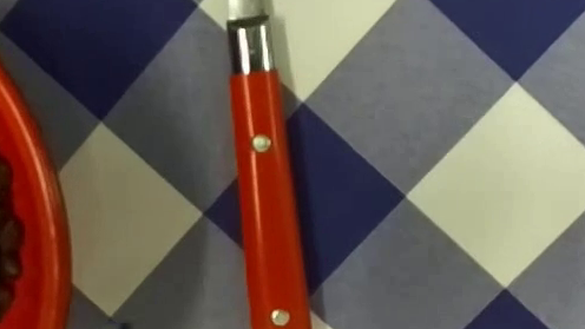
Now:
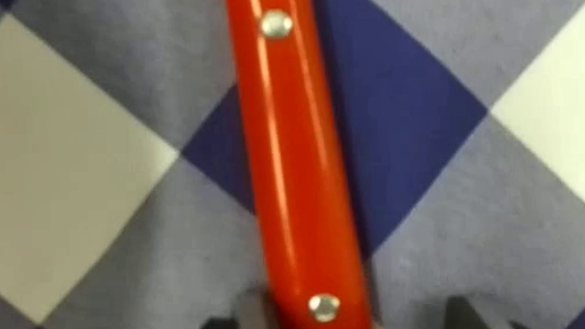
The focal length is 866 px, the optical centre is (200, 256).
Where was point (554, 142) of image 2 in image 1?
[447, 218]
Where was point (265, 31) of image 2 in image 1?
[255, 146]
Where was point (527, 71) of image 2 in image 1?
[430, 172]
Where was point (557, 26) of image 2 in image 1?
[450, 145]
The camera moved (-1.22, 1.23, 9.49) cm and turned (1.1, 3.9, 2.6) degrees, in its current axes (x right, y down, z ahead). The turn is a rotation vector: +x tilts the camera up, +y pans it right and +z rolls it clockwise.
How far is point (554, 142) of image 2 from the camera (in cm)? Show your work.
In image 1: (447, 218)
Lens distortion: small
With the camera's turn undone = (447, 218) rotated by (-1.1, -3.9, -2.6) degrees = (383, 225)
Shift in x = 383 - 554 = -171 px
Pixels from centre = 383 - 200 = 183 px
Depth = (focal length * move right - pixels from centre * move ahead) / shift = (866 * (-1.22) - 183 * 9.49) / (-171) = (-1056.52 - 1736.67) / (-171) = -2793.19 / (-171) = 16.3 cm
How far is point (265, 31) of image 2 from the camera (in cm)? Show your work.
In image 1: (255, 146)
Lens distortion: small
With the camera's turn undone = (255, 146) rotated by (-1.1, -3.9, -2.6) degrees = (191, 162)
Shift in y = 162 - 31 = 131 px
Pixels from centre = 162 - 256 = -94 px
Depth = (focal length * move down - pixels from centre * move ahead) / shift = (866 * 1.23 - (-94) * 9.49) / 131 = (1065.18 - (-892.06)) / 131 = 1957.24 / 131 = 14.9 cm
